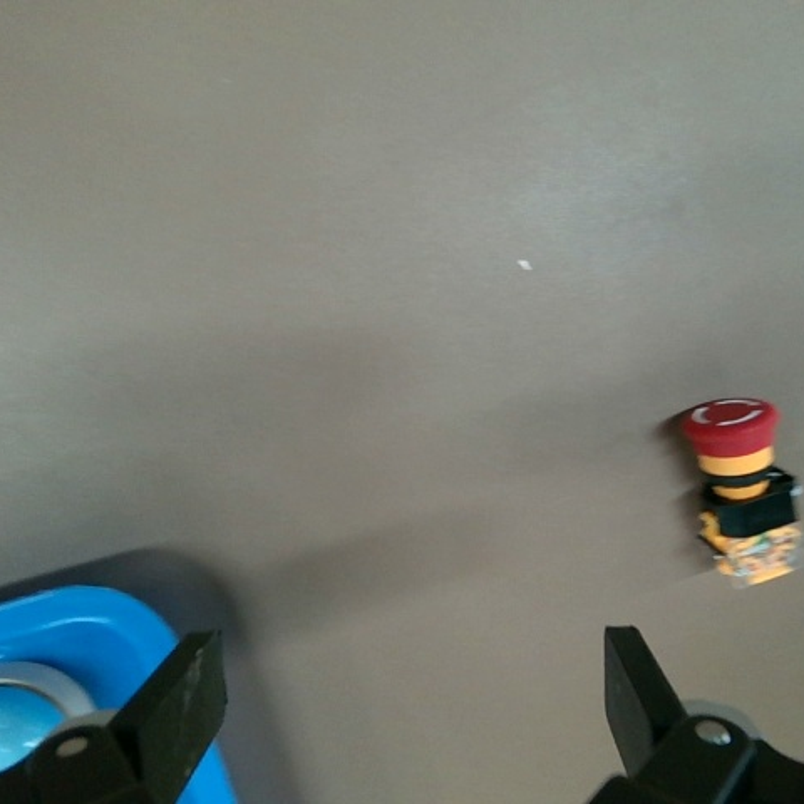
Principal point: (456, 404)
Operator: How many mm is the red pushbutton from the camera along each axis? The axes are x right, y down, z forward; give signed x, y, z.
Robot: (115, 10, 275)
